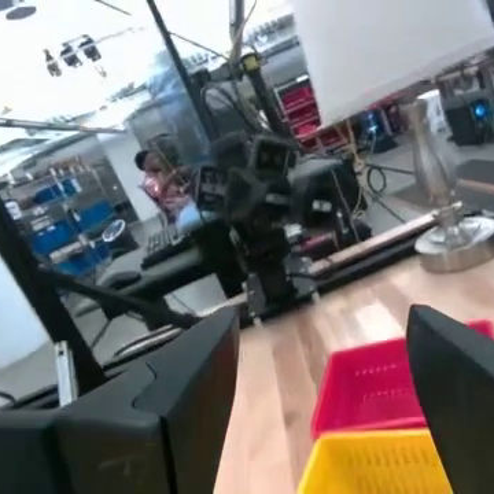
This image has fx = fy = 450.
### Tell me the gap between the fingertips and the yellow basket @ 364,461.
about 267 mm

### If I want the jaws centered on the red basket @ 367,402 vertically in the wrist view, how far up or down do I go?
247 mm down

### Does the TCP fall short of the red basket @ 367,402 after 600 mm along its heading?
no

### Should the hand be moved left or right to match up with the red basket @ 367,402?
right

